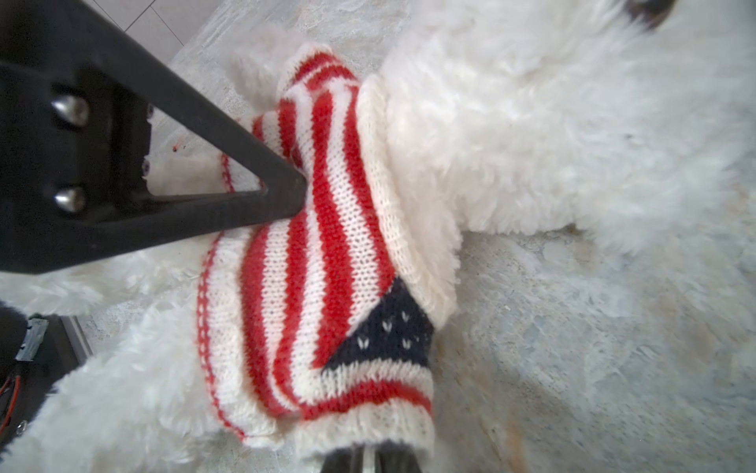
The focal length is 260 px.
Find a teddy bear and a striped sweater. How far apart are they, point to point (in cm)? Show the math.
Teddy bear: at (534, 117), depth: about 9.2 cm
Striped sweater: at (324, 306), depth: about 8.4 cm
Offset across the image: about 9.3 cm
Depth offset = 9.2 - 8.4 = 0.8 cm
Distance = sqrt(offset across the image^2 + depth offset^2) = sqrt(9.3^2 + 0.8^2) = 9.3 cm
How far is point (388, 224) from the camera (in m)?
0.09
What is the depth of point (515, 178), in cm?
10.7
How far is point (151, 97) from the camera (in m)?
0.07
